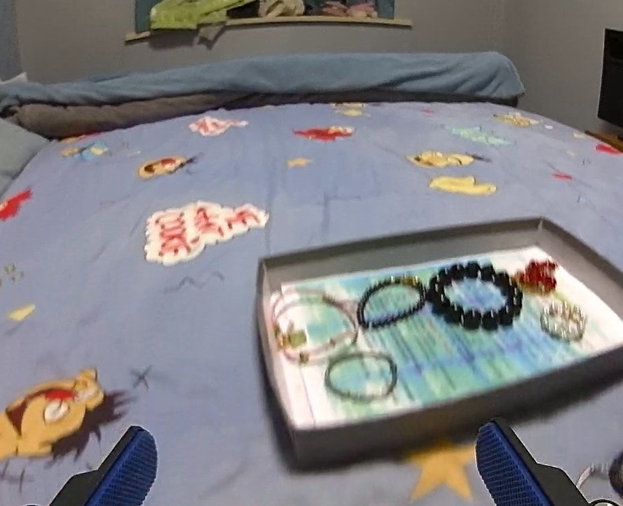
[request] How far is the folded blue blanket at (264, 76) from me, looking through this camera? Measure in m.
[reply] Approximately 1.183 meters.
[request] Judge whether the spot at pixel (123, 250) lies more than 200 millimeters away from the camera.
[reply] Yes
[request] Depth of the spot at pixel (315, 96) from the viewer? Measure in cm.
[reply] It's roughly 121.7 centimeters from the lens.
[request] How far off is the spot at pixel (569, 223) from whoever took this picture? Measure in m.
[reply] Roughly 0.460 meters from the viewpoint.
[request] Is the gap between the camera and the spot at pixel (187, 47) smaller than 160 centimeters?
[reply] No
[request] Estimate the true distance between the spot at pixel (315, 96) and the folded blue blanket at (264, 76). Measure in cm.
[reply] About 16.5 centimeters apart.
